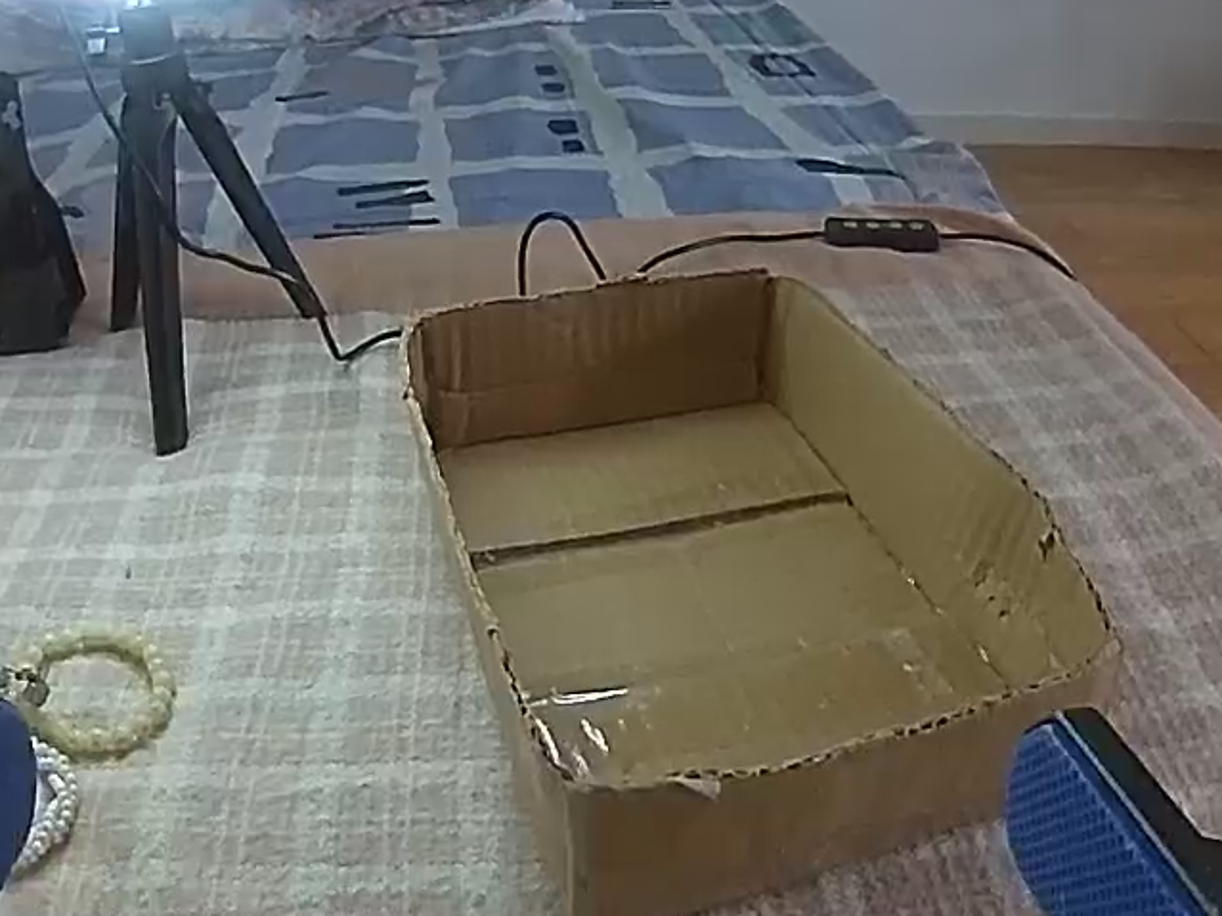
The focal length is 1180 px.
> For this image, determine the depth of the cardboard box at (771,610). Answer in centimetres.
It's about 39.2 cm away.
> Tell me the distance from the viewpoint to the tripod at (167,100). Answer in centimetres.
Close to 51.5 cm.
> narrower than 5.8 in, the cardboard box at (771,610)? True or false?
False.
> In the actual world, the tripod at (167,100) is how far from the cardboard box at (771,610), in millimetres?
That's roughly 343 mm.
